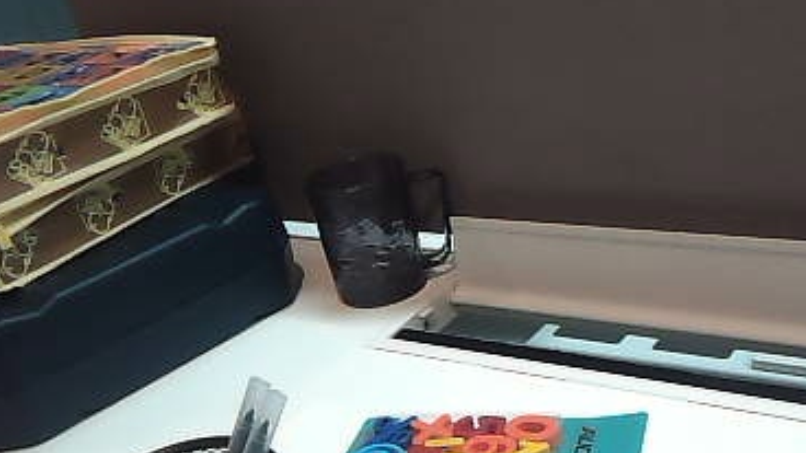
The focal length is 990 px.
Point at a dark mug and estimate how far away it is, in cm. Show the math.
Position in the image: (373, 226)
Opposite edges: (366, 154), (408, 296)
Apparent size = √((408 - 366)² + (296 - 154)²) = 148 px
Physical size ≈ 11.5 cm
Depth = focal length · physical size / apparent size = 990 · 11.5 / 148 = 76.9 cm
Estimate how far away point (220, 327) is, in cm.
75.7
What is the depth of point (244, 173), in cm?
85.0
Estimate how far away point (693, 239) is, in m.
0.651
